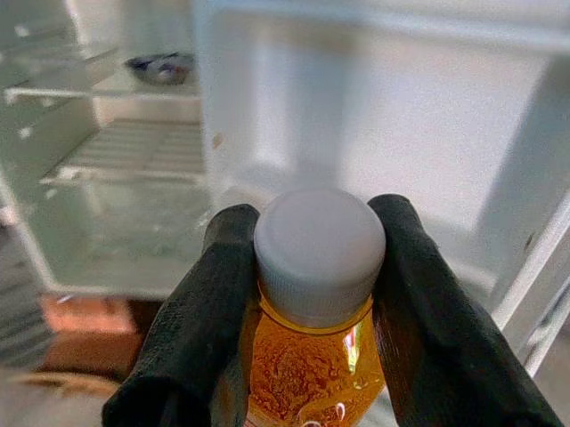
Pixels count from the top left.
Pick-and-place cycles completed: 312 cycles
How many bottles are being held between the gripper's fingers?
One bottle
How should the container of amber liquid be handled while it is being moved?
Keep it upright and hold it firmly without squeezing it too hard.
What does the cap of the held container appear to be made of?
Plastic
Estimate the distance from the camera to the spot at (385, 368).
8.2 cm
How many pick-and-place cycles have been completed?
312 cycles
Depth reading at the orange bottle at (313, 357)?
9.1 cm
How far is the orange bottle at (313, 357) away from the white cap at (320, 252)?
3.4 cm
